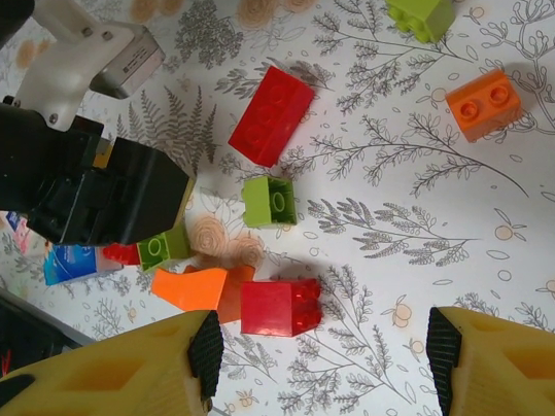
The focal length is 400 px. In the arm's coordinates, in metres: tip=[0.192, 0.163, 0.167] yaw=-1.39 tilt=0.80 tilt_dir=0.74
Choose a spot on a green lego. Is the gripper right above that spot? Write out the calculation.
Green lego: pixel (421, 9)
Where the gripper would land: (452, 285)
Offset right in the picture: about 0.003 m
Offset up in the picture: about 0.154 m
Picture right, in the arm's axes = (cos(yaw), sin(yaw)) = (cos(-1.39), sin(-1.39)) = (0.180, -0.984)
Picture up, in the arm's axes = (-sin(yaw), cos(yaw)) = (0.984, 0.180)
Move = offset right * picture right + offset up * picture up = 0.003 * (0.180, -0.984) + 0.154 * (0.984, 0.180) = (0.152, 0.025) m
Target = tip + move = (0.192, 0.163) + (0.152, 0.025) = (0.344, 0.188) m
Distance to move = sqrt(0.152^2 + 0.025^2) = 0.154 m
Lined up (within 0.02 m)? 0.154 >= 0.02, so no
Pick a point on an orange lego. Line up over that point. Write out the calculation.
Orange lego: pixel (485, 104)
Where the gripper would land: (452, 285)
Offset right in the picture: about 0.030 m
Offset up in the picture: about 0.092 m
Picture right, in the arm's axes = (cos(yaw), sin(yaw)) = (cos(-1.39), sin(-1.39)) = (0.180, -0.984)
Picture up, in the arm's axes = (-sin(yaw), cos(yaw)) = (0.984, 0.180)
Move = offset right * picture right + offset up * picture up = 0.030 * (0.180, -0.984) + 0.092 * (0.984, 0.180) = (0.096, -0.013) m
Target = tip + move = (0.192, 0.163) + (0.096, -0.013) = (0.288, 0.150) m
Distance to move = sqrt(0.096^2 + (-0.013)^2) = 0.097 m
Lined up to begin with (within 0.02 m)? 0.097 >= 0.02, so no
